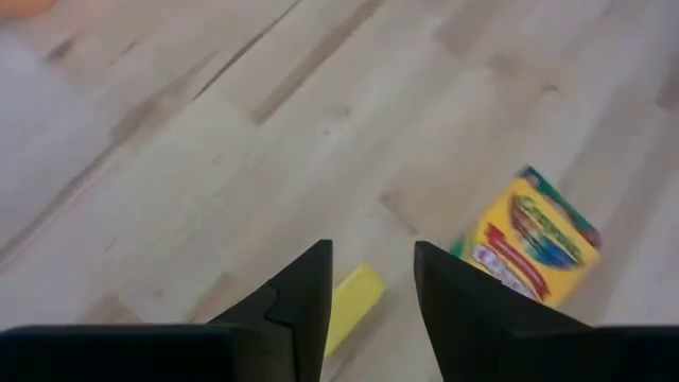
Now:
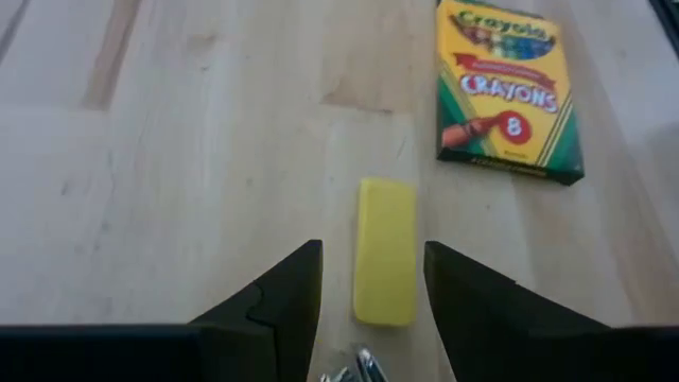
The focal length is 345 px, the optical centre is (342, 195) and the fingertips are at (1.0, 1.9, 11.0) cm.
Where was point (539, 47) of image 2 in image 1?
[562, 261]
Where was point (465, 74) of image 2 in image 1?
[483, 244]
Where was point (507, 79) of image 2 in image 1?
[513, 267]
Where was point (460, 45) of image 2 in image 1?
[500, 221]
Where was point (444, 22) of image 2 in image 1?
[503, 197]
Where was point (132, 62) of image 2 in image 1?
[291, 103]
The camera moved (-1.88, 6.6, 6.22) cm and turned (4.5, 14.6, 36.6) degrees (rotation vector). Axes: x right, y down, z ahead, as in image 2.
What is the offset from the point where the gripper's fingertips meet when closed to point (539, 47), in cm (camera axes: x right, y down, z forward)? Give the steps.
In image 1: (562, 261)
Lens distortion: small
Without the rotation = (562, 261) rotated by (-4.5, -14.6, -36.6) degrees = (463, 175)
Disparity in y = 175 − 47 = 128 px
Pixels from centre = 175 − 195 = -20 px
Depth = (focal length × move down − pixels from centre × move ahead) / disparity = (345 × 6.6 − (-20) × 6.22) / 128 = (2277 − (-124.4)) / 128 = 2401.4 / 128 = 18.8 cm
Right of the camera ≈ 10.9 cm
Down from the camera ≈ -8.2 cm
From the fingertips = (right, down, depth) − fingertips = (10.9, -8.2, 18.8) − (1.0, 1.9, 11.0) = (9.9, -10.1, 7.8) cm
Would the fingertips close on that exact spot? no
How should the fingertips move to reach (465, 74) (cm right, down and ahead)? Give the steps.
In image 1: (483, 244)
Lens distortion: small
Without the rotation = (483, 244) rotated by (-4.5, -14.6, -36.6) degrees = (403, 204)
Disparity in y = 204 − 74 = 130 px
Pixels from centre = 204 − 195 = 9 px
Depth = (focal length × move down − pixels from centre × move ahead) / disparity = (345 × 6.6 − 9 × 6.22) / 130 = (2277 − 55.98) / 130 = 2221.02 / 130 = 17.1 cm
Right of the camera = (x − centre x) × depth / focal length = (465 − 342) × 17.1 / 345 = 6.1 cm
Down from the camera = (y − centre y) × depth / focal length = (74 − 195) × 17.1 / 345 = -6.0 cm
From the fingertips = (right, down, depth) − fingertips = (6.1, -6.0, 17.1) − (1.0, 1.9, 11.0) = (5.1, -7.9, 6.1) cm
Would the fingertips close on that exact spot? no
